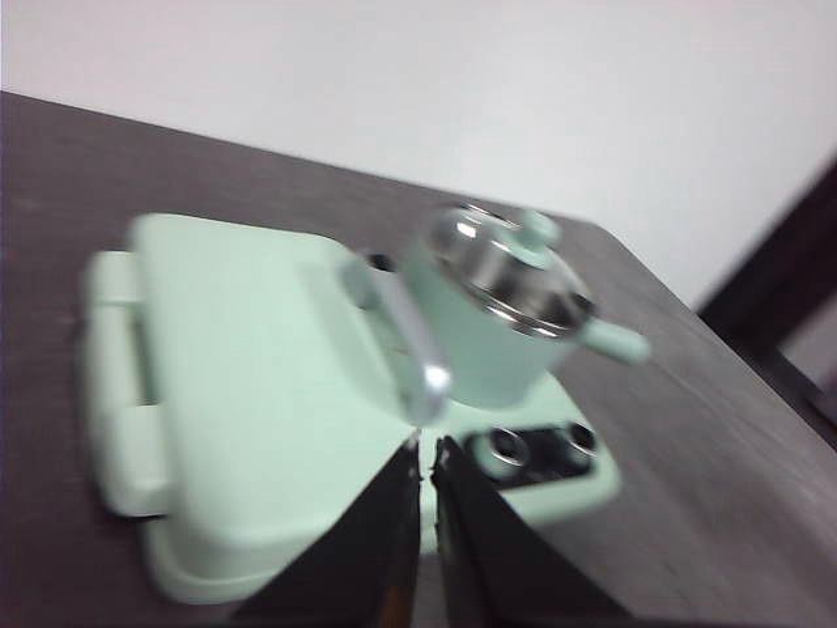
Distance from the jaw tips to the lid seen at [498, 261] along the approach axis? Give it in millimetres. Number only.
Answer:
330
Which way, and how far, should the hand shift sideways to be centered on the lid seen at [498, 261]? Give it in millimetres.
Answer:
52 to the right
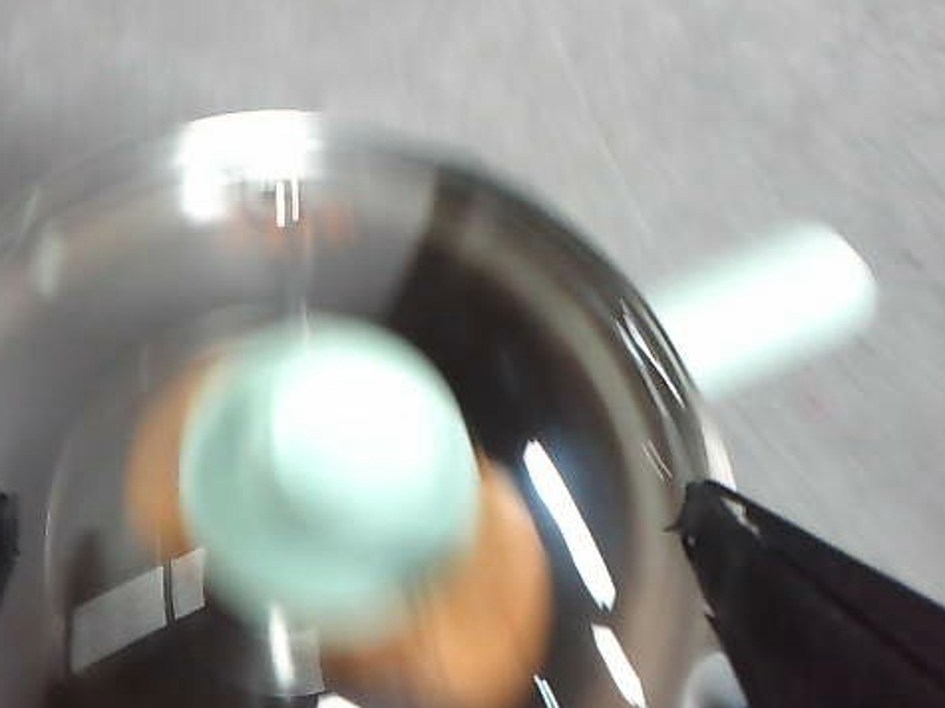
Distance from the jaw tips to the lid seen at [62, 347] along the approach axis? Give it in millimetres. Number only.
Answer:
60
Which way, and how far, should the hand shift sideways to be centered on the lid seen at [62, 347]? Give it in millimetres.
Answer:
59 to the left
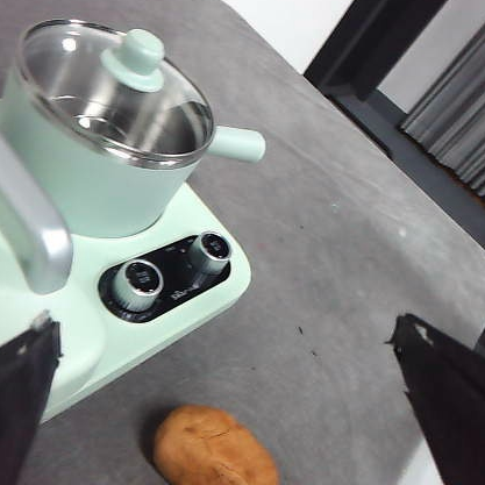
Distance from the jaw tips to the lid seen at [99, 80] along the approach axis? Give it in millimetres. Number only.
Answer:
290
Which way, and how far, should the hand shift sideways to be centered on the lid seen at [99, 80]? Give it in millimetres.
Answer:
96 to the left
